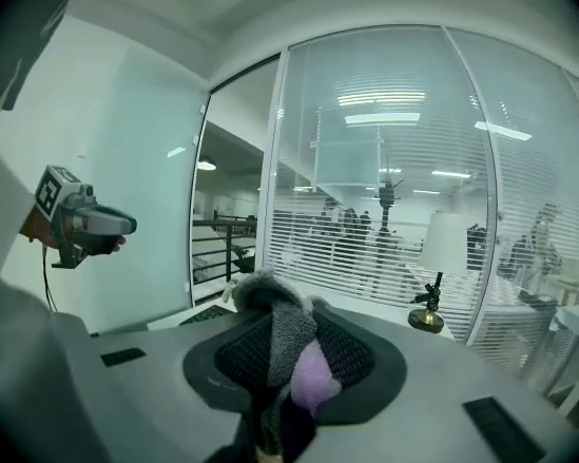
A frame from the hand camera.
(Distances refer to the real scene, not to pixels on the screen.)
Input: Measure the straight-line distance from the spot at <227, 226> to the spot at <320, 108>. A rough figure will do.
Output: Approximately 180 cm.
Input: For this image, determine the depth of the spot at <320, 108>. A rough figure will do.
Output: Approximately 70 cm.
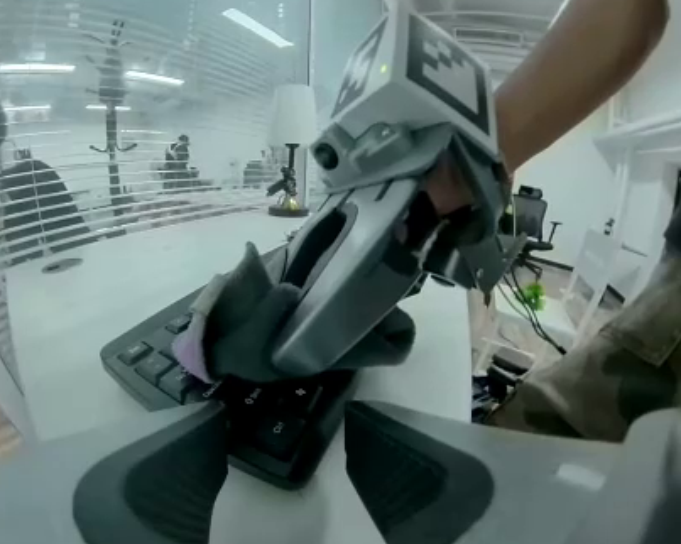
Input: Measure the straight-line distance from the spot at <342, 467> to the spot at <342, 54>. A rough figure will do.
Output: Approximately 153 cm.
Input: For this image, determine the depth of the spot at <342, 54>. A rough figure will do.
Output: Approximately 108 cm.
